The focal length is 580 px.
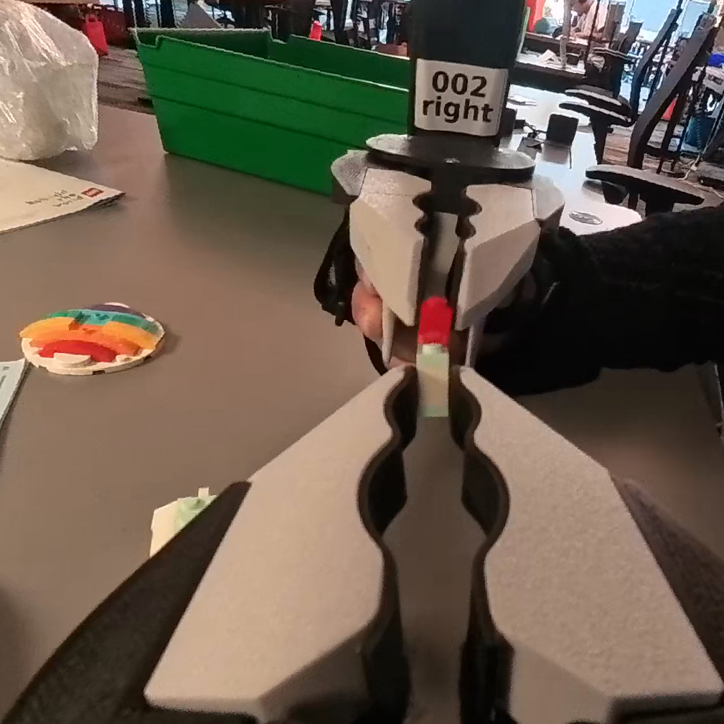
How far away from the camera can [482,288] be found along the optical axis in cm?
16.1

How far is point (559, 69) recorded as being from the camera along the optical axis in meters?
3.376

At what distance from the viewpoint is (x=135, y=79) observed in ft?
12.868

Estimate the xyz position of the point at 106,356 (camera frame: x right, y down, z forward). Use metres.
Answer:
(-0.120, 0.000, 0.304)

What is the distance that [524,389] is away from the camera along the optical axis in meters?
0.307

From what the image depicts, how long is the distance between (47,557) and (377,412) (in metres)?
0.153

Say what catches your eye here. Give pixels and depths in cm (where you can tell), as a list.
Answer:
- rainbow disc (91, 339): 31.0 cm
- grey table (214, 321): 35.4 cm
- green bin (273, 113): 55.4 cm
- white brick (180, 511)

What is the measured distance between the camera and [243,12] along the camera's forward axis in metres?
4.568

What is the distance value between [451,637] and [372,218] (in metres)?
0.138

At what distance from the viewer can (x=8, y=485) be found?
0.234 meters

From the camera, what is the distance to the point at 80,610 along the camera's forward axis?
0.187 meters

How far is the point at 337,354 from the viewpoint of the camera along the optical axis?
0.331 metres

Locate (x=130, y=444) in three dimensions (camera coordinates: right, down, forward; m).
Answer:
(-0.094, 0.037, 0.258)
